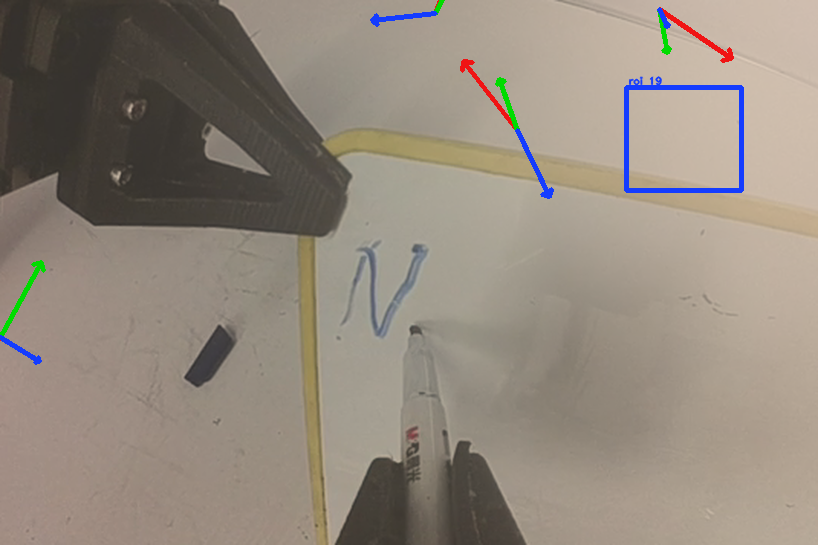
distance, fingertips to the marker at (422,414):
1.6cm
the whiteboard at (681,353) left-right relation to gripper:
right
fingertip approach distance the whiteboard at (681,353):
3.1cm
